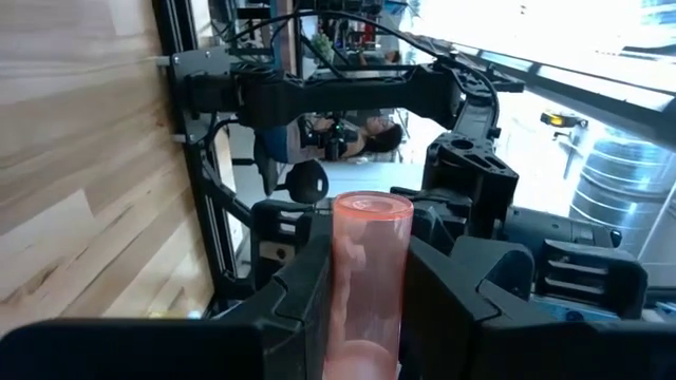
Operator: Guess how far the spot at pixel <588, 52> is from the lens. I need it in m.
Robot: 2.293m.
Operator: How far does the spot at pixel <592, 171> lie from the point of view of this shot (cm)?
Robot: It's 223.9cm away.
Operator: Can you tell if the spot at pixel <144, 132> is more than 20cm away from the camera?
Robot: Yes.
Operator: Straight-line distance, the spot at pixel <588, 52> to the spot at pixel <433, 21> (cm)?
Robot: Roughly 274.8cm.
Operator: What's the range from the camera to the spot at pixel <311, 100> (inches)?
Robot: It's 18.9in away.
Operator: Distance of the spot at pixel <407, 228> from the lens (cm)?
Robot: It's 9.1cm away.
